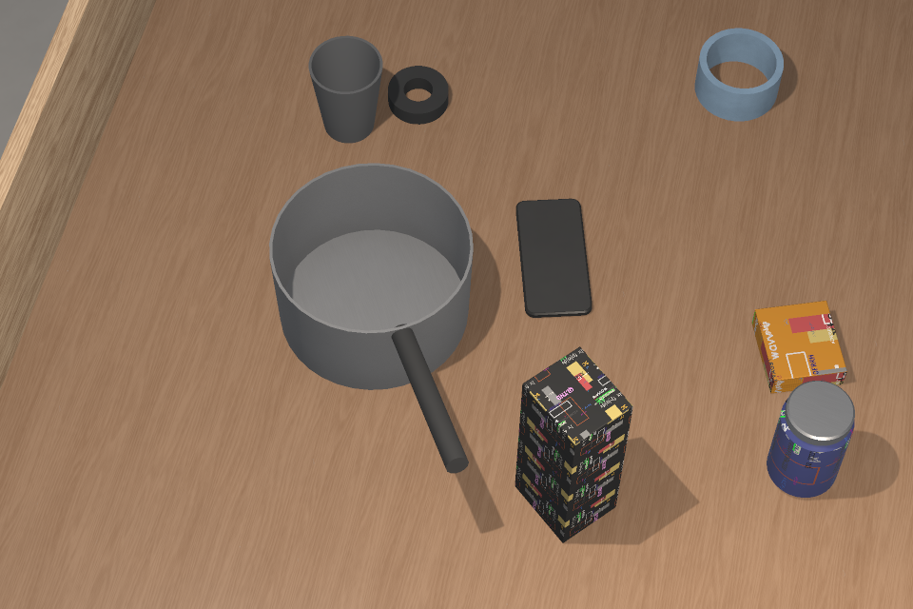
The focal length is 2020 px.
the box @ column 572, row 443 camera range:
177 cm
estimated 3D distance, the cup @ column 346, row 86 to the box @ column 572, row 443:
59 cm
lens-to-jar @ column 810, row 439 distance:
187 cm
